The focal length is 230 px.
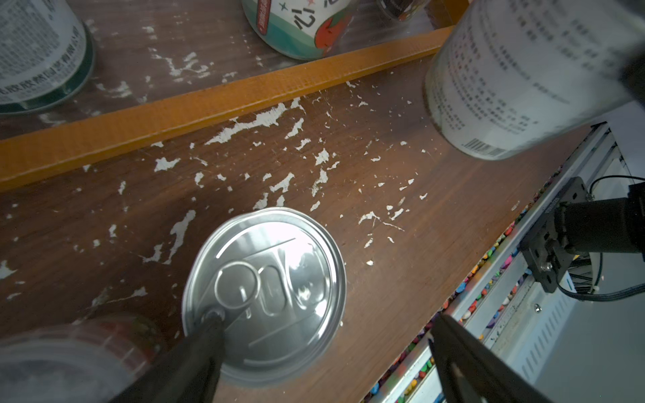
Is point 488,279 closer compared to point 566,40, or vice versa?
point 566,40

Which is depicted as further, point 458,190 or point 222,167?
point 458,190

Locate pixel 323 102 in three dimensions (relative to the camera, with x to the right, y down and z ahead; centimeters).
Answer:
(-0.2, -8.1, 20.4)

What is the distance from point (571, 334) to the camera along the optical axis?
292 millimetres

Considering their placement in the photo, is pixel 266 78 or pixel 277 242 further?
pixel 266 78

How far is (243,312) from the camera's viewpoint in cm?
10.0

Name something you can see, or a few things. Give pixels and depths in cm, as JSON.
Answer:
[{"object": "short tin", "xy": [265, 296], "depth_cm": 10.4}]

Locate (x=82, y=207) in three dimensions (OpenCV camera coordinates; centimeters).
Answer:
(-14.0, 0.5, 13.0)

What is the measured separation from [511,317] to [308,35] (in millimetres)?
338

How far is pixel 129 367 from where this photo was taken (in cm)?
8.6

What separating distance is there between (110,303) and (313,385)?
140 millimetres

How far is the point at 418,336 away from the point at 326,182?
0.514ft

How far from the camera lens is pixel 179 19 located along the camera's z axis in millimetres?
165

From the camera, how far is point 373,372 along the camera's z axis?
18.4 centimetres

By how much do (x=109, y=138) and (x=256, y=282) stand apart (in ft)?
0.357

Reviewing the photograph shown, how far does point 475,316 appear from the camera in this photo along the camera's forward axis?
239mm

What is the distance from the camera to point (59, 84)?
114 millimetres

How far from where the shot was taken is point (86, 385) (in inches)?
3.07
